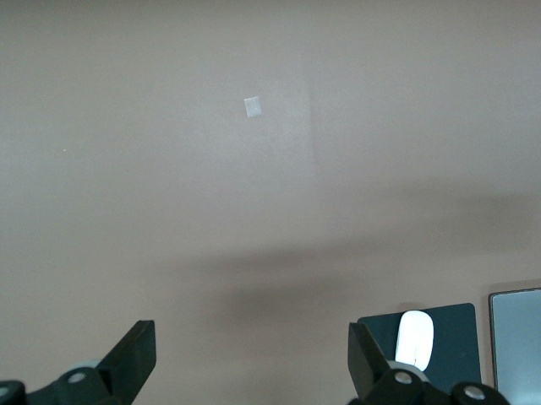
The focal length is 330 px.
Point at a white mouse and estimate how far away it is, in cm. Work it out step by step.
Pixel: (416, 331)
Edges: (397, 337), (432, 342)
Apparent span = sqrt((432 - 397)^2 + (342 - 337)^2) = 35 px
True span ≈ 5.7 cm
Depth = focal length * true span / apparent span = 330 * 5.7 / 35 = 53.7 cm
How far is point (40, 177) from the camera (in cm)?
55.0
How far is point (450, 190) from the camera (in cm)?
54.6
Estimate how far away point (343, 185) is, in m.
0.547
